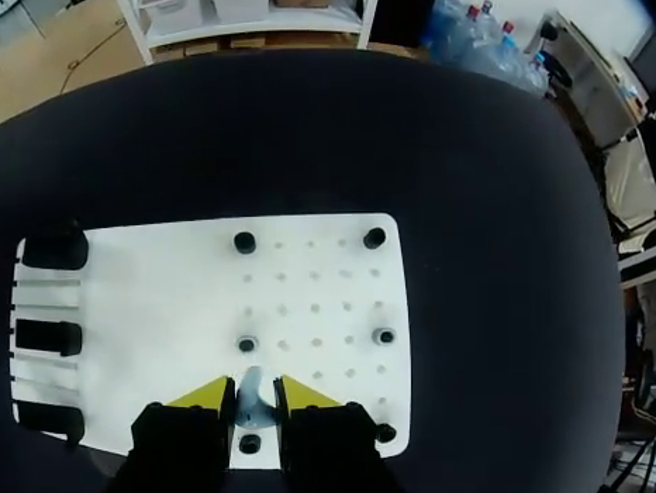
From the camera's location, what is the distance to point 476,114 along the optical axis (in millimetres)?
260

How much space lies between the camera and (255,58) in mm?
237

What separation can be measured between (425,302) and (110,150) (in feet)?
0.880

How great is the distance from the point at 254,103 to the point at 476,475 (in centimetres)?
34.5

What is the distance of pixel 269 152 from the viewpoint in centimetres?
20.4

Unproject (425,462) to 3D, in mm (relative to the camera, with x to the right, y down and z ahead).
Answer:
(77, 144, 159)

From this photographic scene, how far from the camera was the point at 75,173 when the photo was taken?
6.99 inches

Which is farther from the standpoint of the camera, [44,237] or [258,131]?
[258,131]

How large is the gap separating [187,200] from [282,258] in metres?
0.077

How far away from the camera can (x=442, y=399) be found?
0.174m

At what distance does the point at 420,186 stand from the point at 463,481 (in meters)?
0.228

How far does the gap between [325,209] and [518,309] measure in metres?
0.175

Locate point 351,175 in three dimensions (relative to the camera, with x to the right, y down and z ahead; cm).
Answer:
(1.8, -5.0, 20.9)

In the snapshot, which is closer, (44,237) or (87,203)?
(44,237)

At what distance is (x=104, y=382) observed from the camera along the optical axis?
134mm

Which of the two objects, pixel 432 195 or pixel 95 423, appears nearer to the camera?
pixel 95 423

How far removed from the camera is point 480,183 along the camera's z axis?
0.755 feet

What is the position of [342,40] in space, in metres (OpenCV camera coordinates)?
(0.145, -1.139, 1.365)

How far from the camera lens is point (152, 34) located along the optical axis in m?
1.024

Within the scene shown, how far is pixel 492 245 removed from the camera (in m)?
0.214

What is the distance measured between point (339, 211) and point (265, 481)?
18.2 cm
